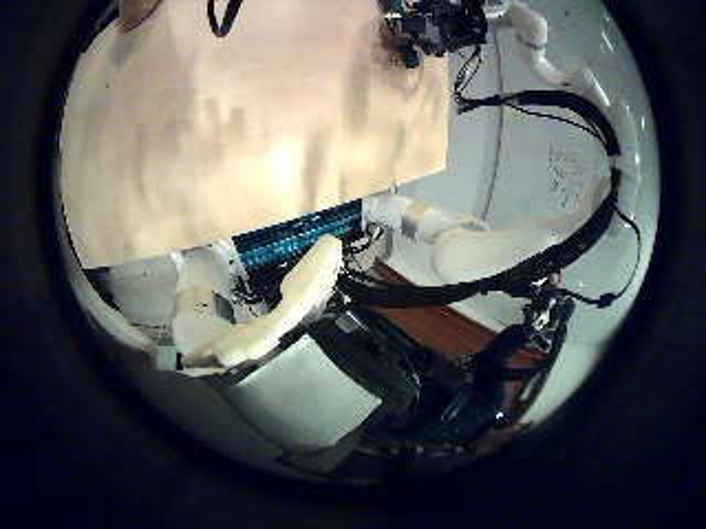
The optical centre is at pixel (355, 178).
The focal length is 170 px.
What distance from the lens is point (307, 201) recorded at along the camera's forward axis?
1.016ft

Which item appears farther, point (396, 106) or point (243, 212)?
point (396, 106)

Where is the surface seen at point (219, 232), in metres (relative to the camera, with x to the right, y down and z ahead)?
(-0.223, 0.088, 0.218)

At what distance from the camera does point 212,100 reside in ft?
0.571

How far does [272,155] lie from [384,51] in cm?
34.6

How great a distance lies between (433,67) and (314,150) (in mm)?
512

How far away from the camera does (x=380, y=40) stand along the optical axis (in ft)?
1.048

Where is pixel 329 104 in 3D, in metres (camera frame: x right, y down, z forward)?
(-0.047, -0.136, 0.290)

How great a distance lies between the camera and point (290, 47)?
0.712ft

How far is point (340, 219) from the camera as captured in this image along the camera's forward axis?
425 millimetres

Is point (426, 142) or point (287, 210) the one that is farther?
point (426, 142)

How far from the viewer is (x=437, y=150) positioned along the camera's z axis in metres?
0.600

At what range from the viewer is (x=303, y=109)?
0.263 metres

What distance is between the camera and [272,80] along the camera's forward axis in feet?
0.717

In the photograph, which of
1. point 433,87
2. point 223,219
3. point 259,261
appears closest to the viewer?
point 223,219

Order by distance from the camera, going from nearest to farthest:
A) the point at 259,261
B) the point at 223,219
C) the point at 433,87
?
the point at 223,219 < the point at 259,261 < the point at 433,87

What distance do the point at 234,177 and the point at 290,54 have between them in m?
0.216

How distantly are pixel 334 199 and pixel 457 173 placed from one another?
979 mm

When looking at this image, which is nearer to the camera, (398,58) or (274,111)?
(274,111)

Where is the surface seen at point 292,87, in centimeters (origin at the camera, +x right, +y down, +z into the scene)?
(-10.3, -14.9, 24.1)

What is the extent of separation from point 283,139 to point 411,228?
12.63 inches

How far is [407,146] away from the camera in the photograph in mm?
461

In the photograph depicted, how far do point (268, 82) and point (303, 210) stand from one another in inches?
9.07
